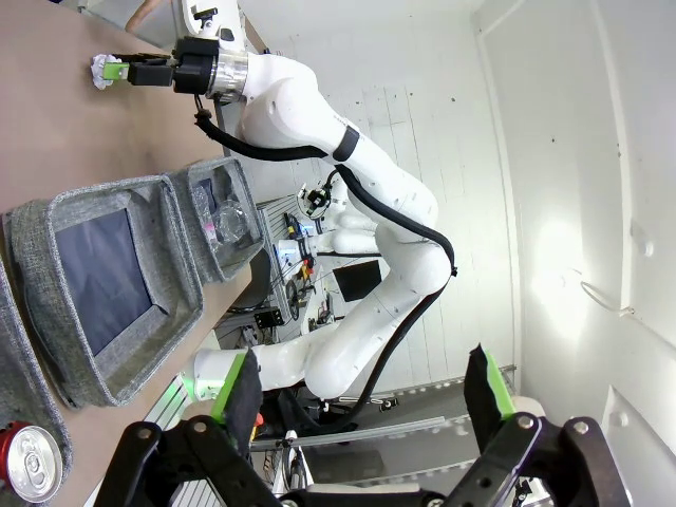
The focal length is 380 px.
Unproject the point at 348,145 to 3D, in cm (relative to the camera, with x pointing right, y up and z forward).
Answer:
(1.0, 16.4, 53.4)

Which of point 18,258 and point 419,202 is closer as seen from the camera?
point 18,258

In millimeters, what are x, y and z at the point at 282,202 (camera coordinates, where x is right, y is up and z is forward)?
(-359, 355, 2338)

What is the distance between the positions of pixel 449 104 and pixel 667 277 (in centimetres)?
236.7

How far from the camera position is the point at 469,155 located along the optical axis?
10.609 feet

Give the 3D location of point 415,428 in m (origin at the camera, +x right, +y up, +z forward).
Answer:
(0.703, -1.582, 3.328)

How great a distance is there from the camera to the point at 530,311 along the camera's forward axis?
3.188 meters

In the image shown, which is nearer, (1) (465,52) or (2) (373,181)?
(2) (373,181)

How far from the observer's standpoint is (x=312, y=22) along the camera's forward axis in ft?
9.472

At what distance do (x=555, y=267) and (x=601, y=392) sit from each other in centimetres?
101.4

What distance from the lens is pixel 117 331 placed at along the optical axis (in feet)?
1.467

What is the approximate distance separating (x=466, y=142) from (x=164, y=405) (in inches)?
125.92

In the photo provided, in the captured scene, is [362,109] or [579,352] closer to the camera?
[579,352]

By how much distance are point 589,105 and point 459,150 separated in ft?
5.002

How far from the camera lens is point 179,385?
2.654ft

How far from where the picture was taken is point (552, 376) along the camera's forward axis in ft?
9.270

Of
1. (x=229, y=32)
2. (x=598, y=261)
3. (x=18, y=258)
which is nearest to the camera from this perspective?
(x=18, y=258)

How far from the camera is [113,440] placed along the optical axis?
1.257ft

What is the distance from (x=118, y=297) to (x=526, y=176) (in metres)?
3.073

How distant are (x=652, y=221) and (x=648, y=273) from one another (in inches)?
11.16

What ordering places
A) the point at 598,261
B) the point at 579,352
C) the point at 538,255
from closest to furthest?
the point at 598,261 < the point at 579,352 < the point at 538,255

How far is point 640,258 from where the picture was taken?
63.23 inches

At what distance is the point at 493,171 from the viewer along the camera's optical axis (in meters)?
3.236
